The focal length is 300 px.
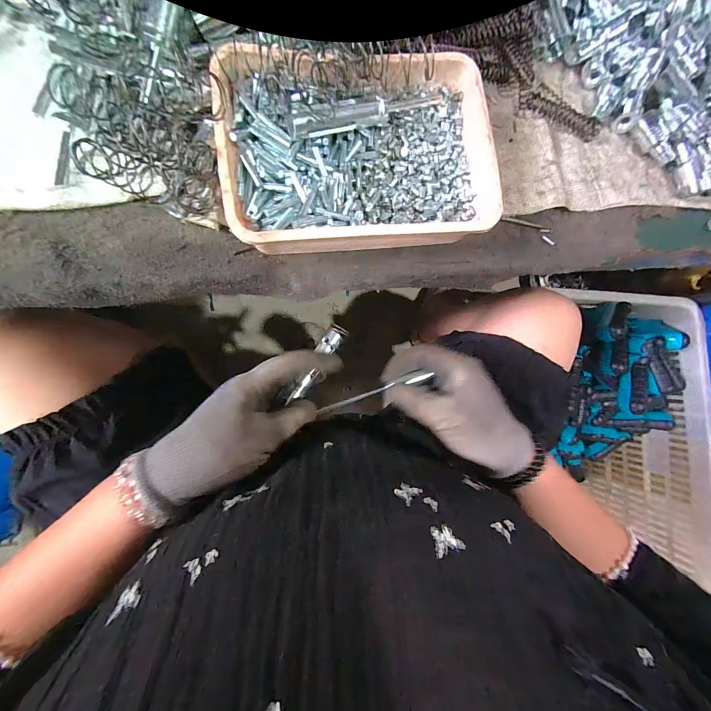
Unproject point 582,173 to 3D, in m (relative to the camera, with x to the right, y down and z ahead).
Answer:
(0.220, -0.177, 0.296)

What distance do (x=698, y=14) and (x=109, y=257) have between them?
57.2 cm

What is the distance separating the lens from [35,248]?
0.213 m

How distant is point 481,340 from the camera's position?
393 mm

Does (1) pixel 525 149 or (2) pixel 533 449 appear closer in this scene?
(2) pixel 533 449

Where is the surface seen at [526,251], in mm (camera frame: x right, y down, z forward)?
(159, -96, 282)

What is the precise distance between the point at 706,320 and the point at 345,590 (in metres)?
0.895

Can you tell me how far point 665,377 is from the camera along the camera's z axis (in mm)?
568

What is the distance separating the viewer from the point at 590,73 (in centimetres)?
30.1

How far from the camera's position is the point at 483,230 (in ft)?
0.773

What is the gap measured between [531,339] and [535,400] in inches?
2.84

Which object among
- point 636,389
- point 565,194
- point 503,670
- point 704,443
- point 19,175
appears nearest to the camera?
point 503,670

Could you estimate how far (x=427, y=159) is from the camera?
252 millimetres

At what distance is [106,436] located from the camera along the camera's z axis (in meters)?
0.294

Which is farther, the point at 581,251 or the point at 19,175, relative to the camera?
the point at 581,251

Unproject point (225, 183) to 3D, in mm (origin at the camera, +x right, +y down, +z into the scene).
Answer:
(-85, -112, 199)

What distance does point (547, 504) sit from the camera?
0.266m

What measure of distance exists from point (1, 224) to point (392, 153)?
28.7 centimetres

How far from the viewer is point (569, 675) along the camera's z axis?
0.433 feet

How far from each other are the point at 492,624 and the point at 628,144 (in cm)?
43.1

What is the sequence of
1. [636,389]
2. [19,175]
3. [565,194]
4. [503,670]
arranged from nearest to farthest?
[503,670], [19,175], [565,194], [636,389]

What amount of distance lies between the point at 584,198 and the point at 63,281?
0.444m

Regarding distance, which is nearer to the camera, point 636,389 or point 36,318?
point 36,318
